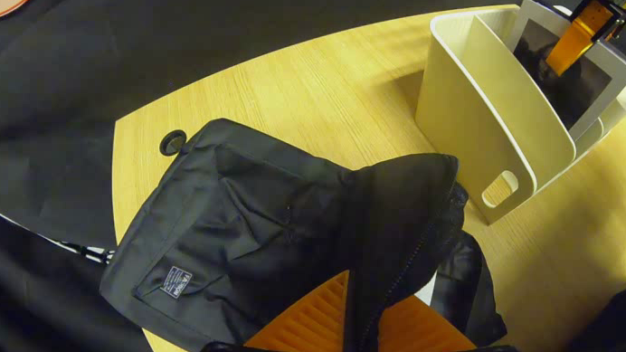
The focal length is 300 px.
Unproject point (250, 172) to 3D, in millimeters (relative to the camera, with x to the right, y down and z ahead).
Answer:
(-78, -5, 351)

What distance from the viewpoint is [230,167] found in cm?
35.4

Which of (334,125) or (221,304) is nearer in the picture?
(221,304)

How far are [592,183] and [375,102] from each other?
17.51 inches

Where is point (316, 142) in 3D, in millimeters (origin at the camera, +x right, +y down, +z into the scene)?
(4, -59, 445)

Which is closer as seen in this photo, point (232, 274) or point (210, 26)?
point (232, 274)

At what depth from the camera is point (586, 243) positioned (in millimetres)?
302

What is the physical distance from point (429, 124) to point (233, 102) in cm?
34.8

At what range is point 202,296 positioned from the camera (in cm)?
29.0

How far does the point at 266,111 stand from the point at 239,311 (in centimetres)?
36.1

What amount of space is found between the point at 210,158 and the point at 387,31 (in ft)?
1.581

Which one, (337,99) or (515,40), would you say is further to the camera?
(337,99)

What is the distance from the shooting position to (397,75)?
485 millimetres

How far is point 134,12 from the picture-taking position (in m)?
0.322

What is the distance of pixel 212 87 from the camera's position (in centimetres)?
53.7

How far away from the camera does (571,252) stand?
30.4 centimetres

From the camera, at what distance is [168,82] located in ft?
1.684

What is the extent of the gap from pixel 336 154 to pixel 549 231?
364 mm

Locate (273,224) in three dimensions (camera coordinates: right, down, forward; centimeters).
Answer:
(-4.7, 6.5, 33.6)

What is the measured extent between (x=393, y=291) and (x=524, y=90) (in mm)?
326

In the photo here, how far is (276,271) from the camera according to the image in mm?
309
